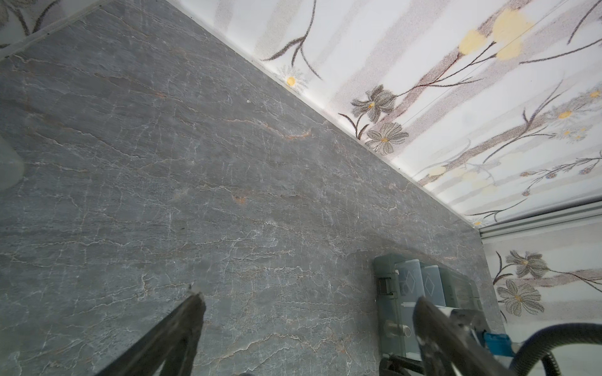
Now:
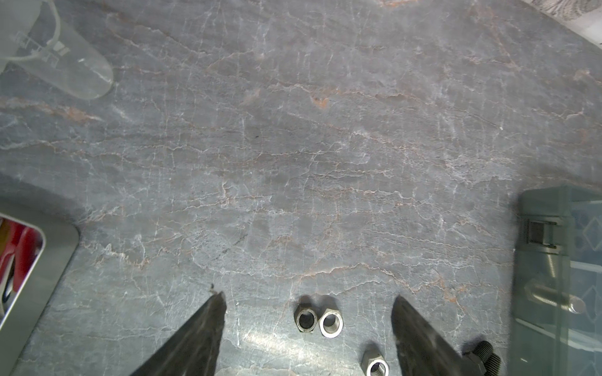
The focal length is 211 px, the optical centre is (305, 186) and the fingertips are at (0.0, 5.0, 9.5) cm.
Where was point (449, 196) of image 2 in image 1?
[333, 266]
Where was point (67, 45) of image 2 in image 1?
out of view
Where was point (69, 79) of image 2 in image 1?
out of view
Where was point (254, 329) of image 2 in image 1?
out of view
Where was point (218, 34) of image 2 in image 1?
[153, 143]
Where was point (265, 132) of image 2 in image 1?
[190, 224]
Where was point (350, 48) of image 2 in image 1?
[262, 162]
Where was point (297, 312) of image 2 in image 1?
out of view
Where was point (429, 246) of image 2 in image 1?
[323, 307]
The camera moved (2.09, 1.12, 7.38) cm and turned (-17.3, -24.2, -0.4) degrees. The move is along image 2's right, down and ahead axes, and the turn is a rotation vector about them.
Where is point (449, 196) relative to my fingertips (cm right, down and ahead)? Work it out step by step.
Same point in image 1: (333, 266)
Lens distortion: small
Corrected for the turn = (333, 266) rotated by (17.3, 24.2, 0.4) degrees = (430, 205)
Shift in x = 430 - 449 = -19 px
Pixels from centre = 430 - 305 = 125 px
Depth = (focal length * move right - pixels from centre * move ahead) / shift = (211 * 2.09 - 125 * 7.38) / (-19) = (440.99 - 922.5) / (-19) = -481.51 / (-19) = 25.3 cm
Right of the camera = (x - centre x) * depth / focal length = (449 - 305) * 25.3 / 211 = 17.3 cm
Down from the camera = (y - centre y) * depth / focal length = (196 - 186) * 25.3 / 211 = 1.2 cm
From the fingertips = (right, down, depth) - fingertips = (17.3, 1.2, 25.3) - (0.0, 5.0, 9.5) = (17.3, -3.8, 15.8) cm
Between the fingers? no
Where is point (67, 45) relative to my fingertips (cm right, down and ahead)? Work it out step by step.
Same point in image 1: out of view, so can't triangulate
Estimated depth: about 15.7 cm
Right of the camera: about -17.9 cm
Down from the camera: about -9.9 cm
From the fingertips = (right, down, depth) - fingertips = (-17.9, -9.9, 15.7) - (0.0, 5.0, 9.5) = (-17.9, -14.9, 6.2) cm
Between the fingers? no
